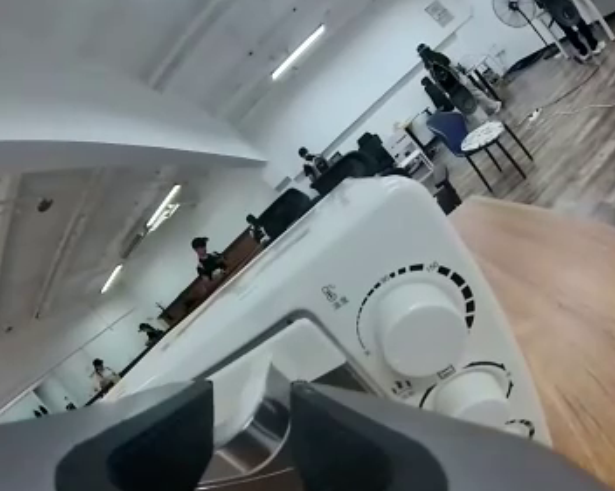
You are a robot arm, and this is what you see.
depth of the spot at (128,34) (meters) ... 1.81
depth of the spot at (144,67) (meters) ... 2.32
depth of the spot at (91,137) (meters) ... 1.14
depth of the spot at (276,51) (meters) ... 4.01
